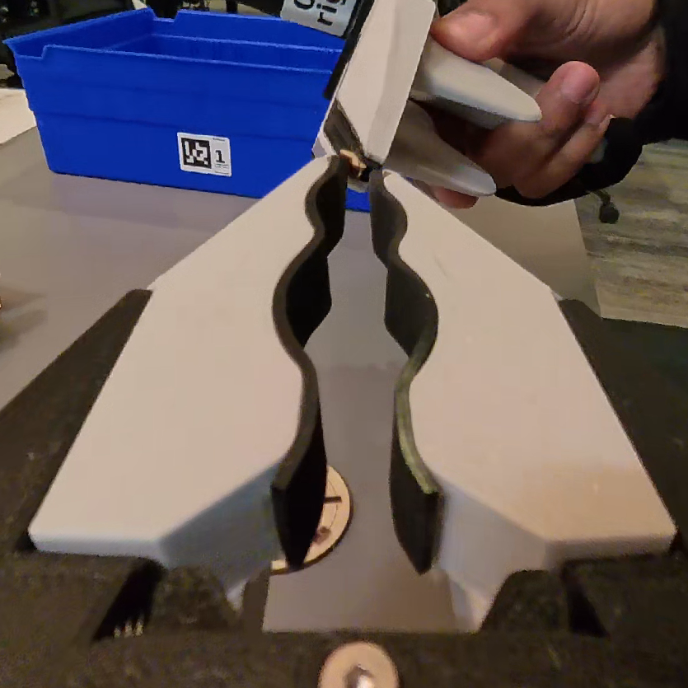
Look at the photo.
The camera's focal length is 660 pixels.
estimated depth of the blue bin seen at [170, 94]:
44.8 cm
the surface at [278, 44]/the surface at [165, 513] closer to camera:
the surface at [165, 513]
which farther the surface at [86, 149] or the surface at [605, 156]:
the surface at [86, 149]
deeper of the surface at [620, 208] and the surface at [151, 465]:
the surface at [620, 208]
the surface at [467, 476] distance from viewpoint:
7.3 cm
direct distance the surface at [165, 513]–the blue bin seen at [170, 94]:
43.7 cm
